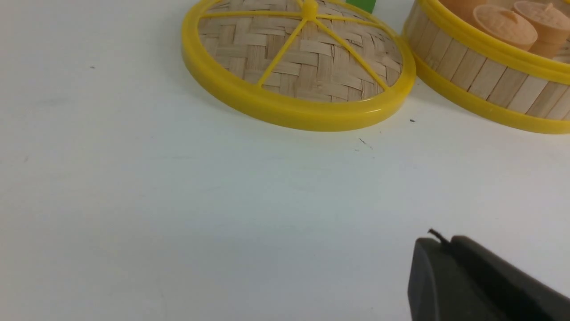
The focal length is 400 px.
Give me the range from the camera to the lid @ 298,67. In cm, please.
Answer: 33.0 cm
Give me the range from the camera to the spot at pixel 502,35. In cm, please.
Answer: 35.0 cm
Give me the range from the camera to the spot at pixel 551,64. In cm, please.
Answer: 33.3 cm
